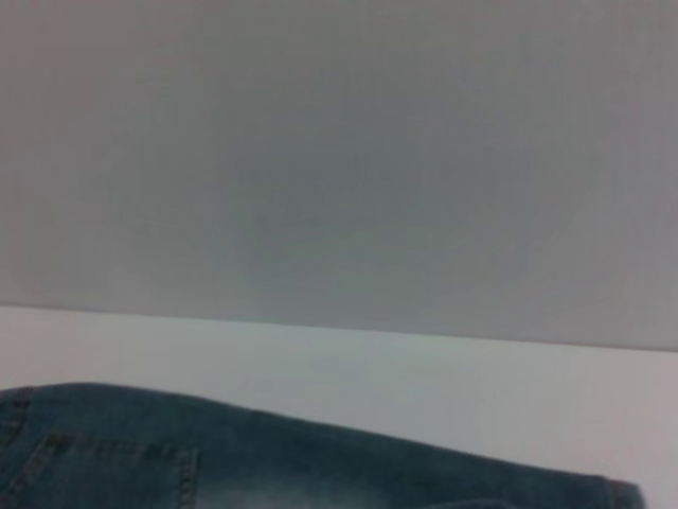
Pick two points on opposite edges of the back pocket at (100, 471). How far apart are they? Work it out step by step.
Actual size ≈ 11.6 cm
Endpoints: (20, 471), (195, 471)
Size in the image = 195 - 20 = 175 px
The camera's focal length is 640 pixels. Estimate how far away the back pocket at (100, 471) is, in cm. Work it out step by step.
Depth = focal length * actual size / size in the image = 640 * 11.6 / 175 = 42.4 cm
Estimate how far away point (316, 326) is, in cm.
53.8
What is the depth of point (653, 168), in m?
0.394
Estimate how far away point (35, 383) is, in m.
0.514
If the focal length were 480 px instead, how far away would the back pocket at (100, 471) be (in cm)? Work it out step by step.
Depth = focal length * actual size / size in the image = 480 * 11.6 / 175 = 31.8 cm
